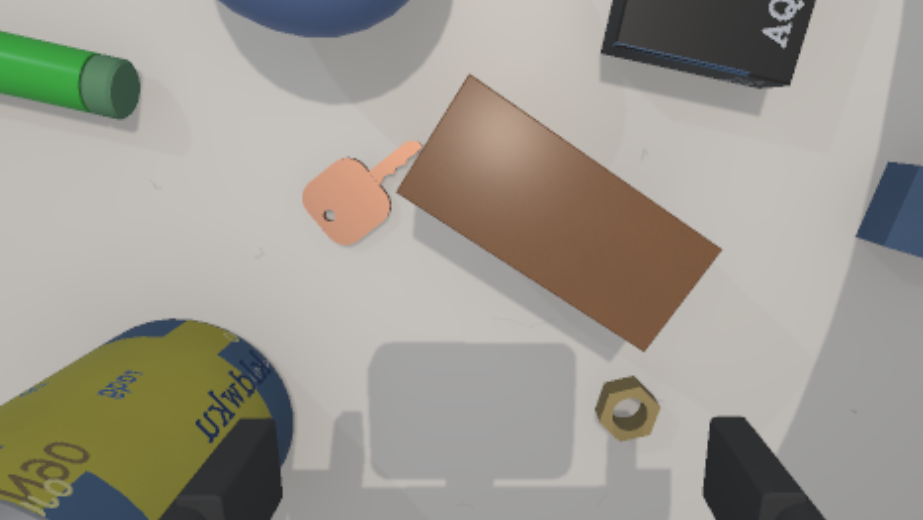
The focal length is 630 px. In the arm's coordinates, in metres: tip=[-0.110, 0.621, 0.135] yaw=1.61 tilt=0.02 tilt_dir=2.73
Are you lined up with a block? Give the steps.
Block: pixel (556, 214)
Going straight down, the gripper lands at: (491, 301)
Gap right in the picture: about 0.017 m
Gap up in the picture: about 0.039 m
Picture right, in the arm's axes = (cos(yaw), sin(yaw)) = (cos(1.61), sin(1.61)) = (-0.039, 0.999)
Picture up, in the arm's axes = (-sin(yaw), cos(yaw)) = (-0.999, -0.039)
Move = gap right * picture right + gap up * picture up = 0.017 * (-0.039, 0.999) + 0.039 * (-0.999, -0.039) = (-0.040, 0.015) m
New position = tip + move = (-0.110, 0.621) + (-0.040, 0.015) = (-0.150, 0.636) m
Distance to move = sqrt((-0.040)^2 + 0.015^2) = 0.043 m
Lined up (within 0.02 m)? 0.043 >= 0.02, so no
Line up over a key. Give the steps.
Key: pixel (354, 194)
Going straight down, the gripper lands at: (491, 301)
Gap right in the picture: about -0.045 m
Gap up in the picture: about 0.038 m
Picture right, in the arm's axes = (cos(yaw), sin(yaw)) = (cos(1.61), sin(1.61)) = (-0.039, 0.999)
Picture up, in the arm's axes = (-sin(yaw), cos(yaw)) = (-0.999, -0.039)
Move = gap right * picture right + gap up * picture up = -0.045 * (-0.039, 0.999) + 0.038 * (-0.999, -0.039) = (-0.036, -0.046) m
New position = tip + move = (-0.110, 0.621) + (-0.036, -0.046) = (-0.146, 0.575) m
Distance to move = sqrt((-0.036)^2 + (-0.046)^2) = 0.058 m
Lined up before moving (within 0.02 m)? 0.058 >= 0.02, so no
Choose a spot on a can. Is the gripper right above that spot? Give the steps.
Can: pixel (121, 445)
Going straight down, the gripper lands at: (491, 301)
Gap right in the picture: about -0.086 m
Gap up in the picture: about -0.011 m
Picture right, in the arm's axes = (cos(yaw), sin(yaw)) = (cos(1.61), sin(1.61)) = (-0.039, 0.999)
Picture up, in the arm's axes = (-sin(yaw), cos(yaw)) = (-0.999, -0.039)
Move = gap right * picture right + gap up * picture up = -0.086 * (-0.039, 0.999) + (-0.011) * (-0.999, -0.039) = (0.014, -0.085) m
New position = tip + move = (-0.110, 0.621) + (0.014, -0.085) = (-0.096, 0.536) m
Distance to move = sqrt(0.014^2 + (-0.085)^2) = 0.086 m
Lined up (within 0.02 m)? 0.086 >= 0.02, so no
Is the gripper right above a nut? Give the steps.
Nut: pixel (633, 422)
Going straight down, the gripper lands at: (491, 301)
Gap right in the picture: about 0.051 m
Gap up in the picture: about -0.044 m
Picture right, in the arm's axes = (cos(yaw), sin(yaw)) = (cos(1.61), sin(1.61)) = (-0.039, 0.999)
Picture up, in the arm's axes = (-sin(yaw), cos(yaw)) = (-0.999, -0.039)
Move = gap right * picture right + gap up * picture up = 0.051 * (-0.039, 0.999) + (-0.044) * (-0.999, -0.039) = (0.042, 0.053) m
New position = tip + move = (-0.110, 0.621) + (0.042, 0.053) = (-0.068, 0.674) m
Distance to move = sqrt(0.042^2 + 0.053^2) = 0.068 m
Lined up (within 0.02 m)? 0.068 >= 0.02, so no
